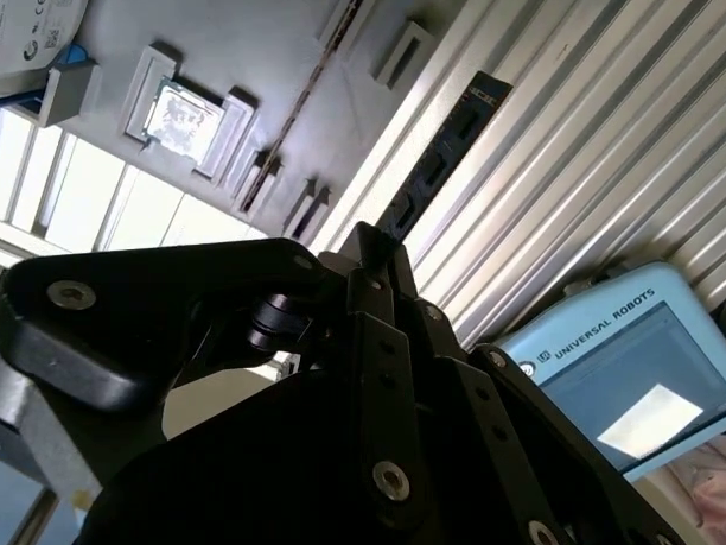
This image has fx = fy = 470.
Query: Which one is less deep in the scene, the spot at pixel <74, 20> or the ram seen at <443, 149>? Answer in a sentence.
Result: In this photo, of the spot at pixel <74, 20> and the ram seen at <443, 149>, the one closer to the camera is the ram seen at <443, 149>.
Query: Quick check: how far is the ribbed table seen at <583, 144> from the ram seen at <443, 149>? A rough figure will do. Answer in a sentence.
Result: The distance separating the ribbed table seen at <583, 144> and the ram seen at <443, 149> is roughly 21 cm.
Query: Tell me the distance from the viewpoint to the ribbed table seen at <583, 144>. A rough figure will do. Answer in a sentence.
Result: From where the picture was taken, the ribbed table seen at <583, 144> is about 30 cm away.
Query: how far is the spot at pixel <718, 273> from the spot at pixel <303, 106> in real life
A rough figure will do. Answer in a sentence.
Result: The spot at pixel <303, 106> and the spot at pixel <718, 273> sit about 34 cm from each other.
Query: Tell me which of the spot at pixel <303, 106> and the spot at pixel <552, 203> is more distant from the lens. Answer in a sentence.
Result: Between the spot at pixel <303, 106> and the spot at pixel <552, 203>, the one lying at greater depth is the spot at pixel <552, 203>.
Query: how far is the spot at pixel <34, 84> from the spot at pixel <74, 20> in real life
A rough figure will do. Answer in a sentence.
Result: A string stretched from the spot at pixel <74, 20> to the spot at pixel <34, 84> would measure 4 cm.
Query: whats closer to the camera the spot at pixel <598, 428> or the spot at pixel <508, 112>
Answer in a sentence.
Result: Measured from the camera, the closer of the spot at pixel <598, 428> and the spot at pixel <508, 112> is the spot at pixel <508, 112>.
Query: Judging from the image, how far is the spot at pixel <598, 428> from the spot at pixel <552, 203>? A rough figure will do. Answer in a sentence.
Result: Measured point to point, the spot at pixel <598, 428> and the spot at pixel <552, 203> are 21 cm apart.
